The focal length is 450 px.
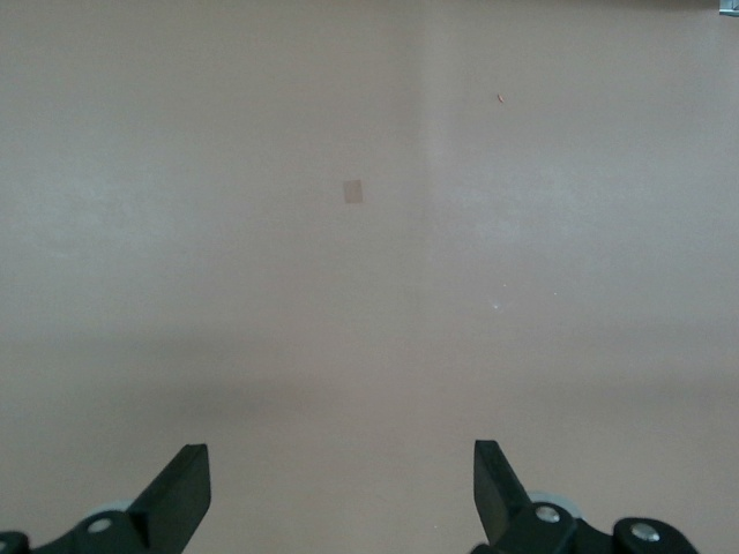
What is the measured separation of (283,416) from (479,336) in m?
0.287

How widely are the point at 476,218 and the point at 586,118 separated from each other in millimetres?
198

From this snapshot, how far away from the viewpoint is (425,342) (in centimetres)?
60.4

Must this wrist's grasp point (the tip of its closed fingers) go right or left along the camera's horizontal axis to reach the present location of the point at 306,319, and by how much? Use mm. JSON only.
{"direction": "left", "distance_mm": 78}

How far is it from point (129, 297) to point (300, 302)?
22.5 cm

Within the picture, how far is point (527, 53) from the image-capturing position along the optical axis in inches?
22.93

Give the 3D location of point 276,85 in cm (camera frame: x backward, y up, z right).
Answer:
(-57.5, 25.3, -12.5)

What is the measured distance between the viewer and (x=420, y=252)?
23.44 inches

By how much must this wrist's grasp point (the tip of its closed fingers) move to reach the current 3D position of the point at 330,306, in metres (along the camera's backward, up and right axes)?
(-0.432, 0.030, -0.046)

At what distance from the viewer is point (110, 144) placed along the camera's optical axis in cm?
57.3

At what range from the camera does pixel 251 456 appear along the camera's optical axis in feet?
1.991

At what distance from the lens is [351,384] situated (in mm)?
605

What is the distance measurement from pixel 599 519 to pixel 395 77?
671 millimetres

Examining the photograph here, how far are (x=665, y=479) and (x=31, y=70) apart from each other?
100.9cm

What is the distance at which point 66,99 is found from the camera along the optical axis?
56.7 cm

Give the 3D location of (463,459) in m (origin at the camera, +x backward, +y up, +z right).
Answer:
(-0.616, -0.246, 0.125)

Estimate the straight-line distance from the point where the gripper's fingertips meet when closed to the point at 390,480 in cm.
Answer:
50.0

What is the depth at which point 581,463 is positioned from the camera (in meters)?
0.621

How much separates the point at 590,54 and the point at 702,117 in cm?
17.4

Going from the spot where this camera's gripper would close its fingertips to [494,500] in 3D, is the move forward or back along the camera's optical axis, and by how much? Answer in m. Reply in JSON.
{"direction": "back", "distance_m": 0.042}

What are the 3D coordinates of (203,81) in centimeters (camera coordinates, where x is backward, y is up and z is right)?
(-57.1, 25.8, -21.8)

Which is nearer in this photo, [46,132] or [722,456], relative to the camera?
[46,132]

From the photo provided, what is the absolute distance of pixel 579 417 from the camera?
61.7cm

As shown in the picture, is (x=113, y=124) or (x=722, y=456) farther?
(x=722, y=456)
